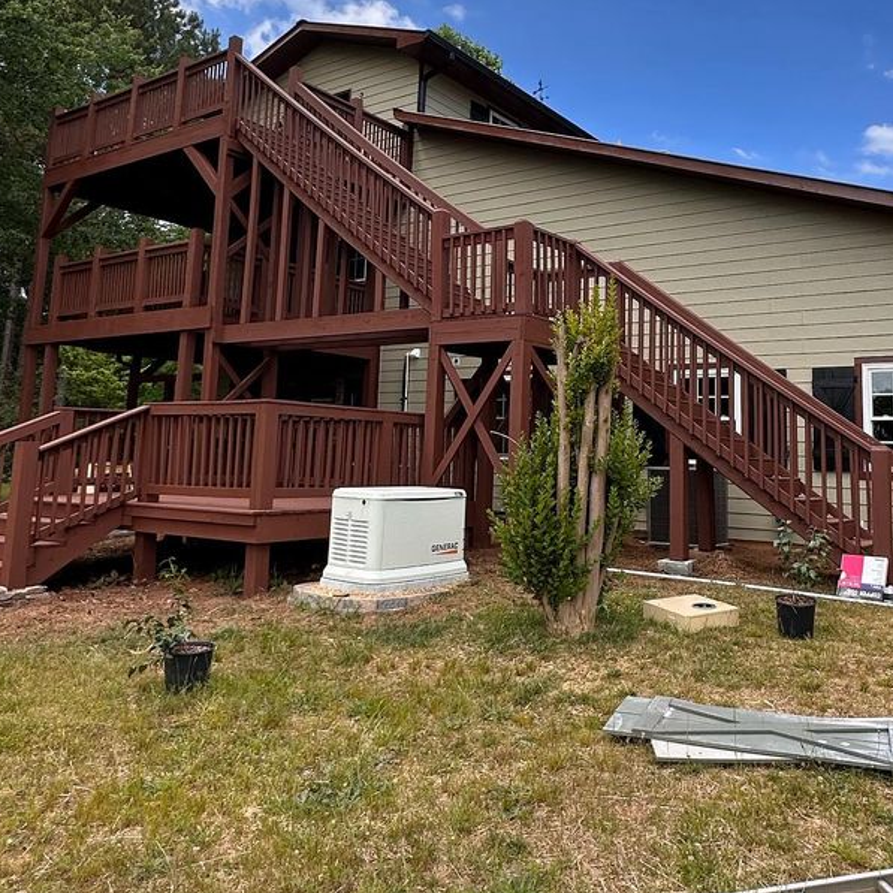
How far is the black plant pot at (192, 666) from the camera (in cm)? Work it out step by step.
Endpoints: (189, 640), (188, 692)
Real span ~ 29.1 cm
Span in the image = sqrt((189 - 188)**2 + (692 - 640)**2) = 52 px
Focal length ~ 780 px
Distance = focal length * real span / span in the image = 780 * 29.1 / 52 = 436.5 cm
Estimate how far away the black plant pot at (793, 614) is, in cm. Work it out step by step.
Endpoints: (795, 594), (795, 640)
Real span ~ 31.3 cm
Span in the image = 640 - 594 = 46 px
Distance = focal length * real span / span in the image = 780 * 31.3 / 46 = 530.7 cm
